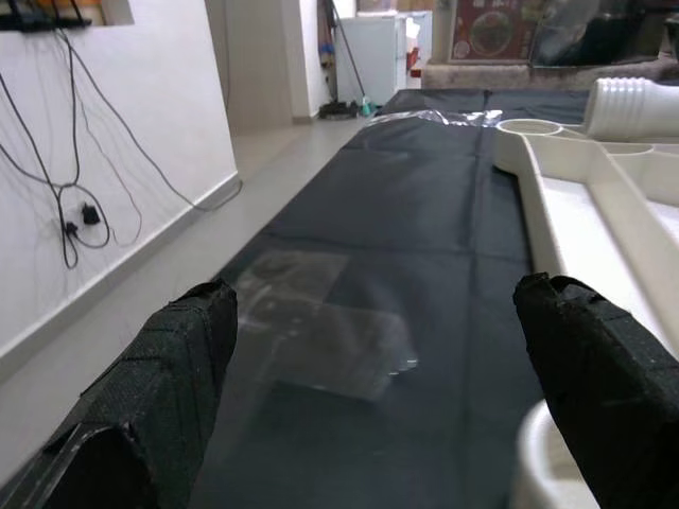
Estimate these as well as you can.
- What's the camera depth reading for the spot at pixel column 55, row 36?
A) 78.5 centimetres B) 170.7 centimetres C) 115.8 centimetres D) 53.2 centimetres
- C
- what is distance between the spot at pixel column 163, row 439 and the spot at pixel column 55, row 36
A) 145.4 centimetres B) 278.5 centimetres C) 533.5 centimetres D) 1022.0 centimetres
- A
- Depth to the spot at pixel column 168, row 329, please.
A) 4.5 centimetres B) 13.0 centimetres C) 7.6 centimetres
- C
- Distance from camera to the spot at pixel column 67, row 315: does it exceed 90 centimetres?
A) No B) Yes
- B
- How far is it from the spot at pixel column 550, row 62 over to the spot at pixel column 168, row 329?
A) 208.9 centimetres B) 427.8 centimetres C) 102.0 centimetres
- C
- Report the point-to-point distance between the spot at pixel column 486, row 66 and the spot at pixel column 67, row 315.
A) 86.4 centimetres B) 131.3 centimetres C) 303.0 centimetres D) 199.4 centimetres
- B
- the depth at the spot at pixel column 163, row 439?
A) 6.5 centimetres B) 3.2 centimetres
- A
